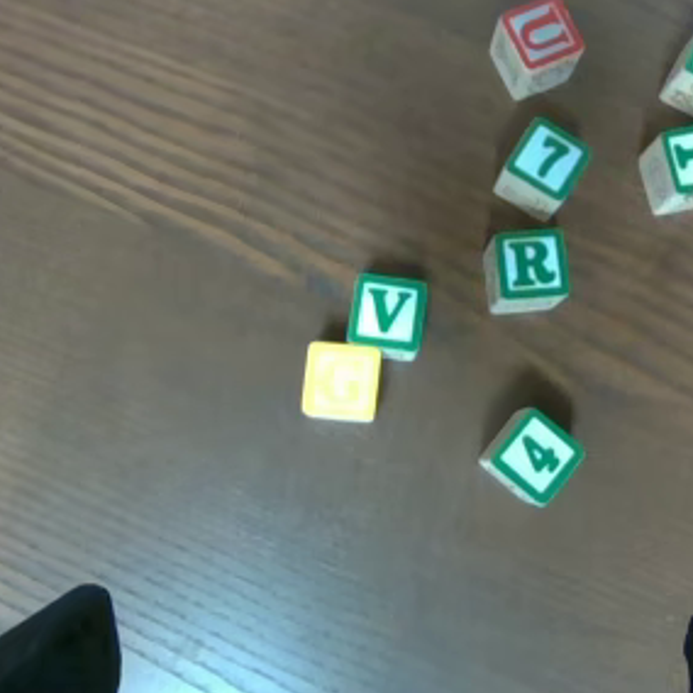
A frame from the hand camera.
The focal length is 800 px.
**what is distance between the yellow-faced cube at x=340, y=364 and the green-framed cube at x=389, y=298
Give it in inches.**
1.4

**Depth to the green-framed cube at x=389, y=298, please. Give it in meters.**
0.334

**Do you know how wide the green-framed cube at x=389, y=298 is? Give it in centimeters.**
3.0

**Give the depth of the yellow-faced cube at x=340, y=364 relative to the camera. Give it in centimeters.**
32.9

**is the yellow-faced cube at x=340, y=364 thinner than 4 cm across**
Yes

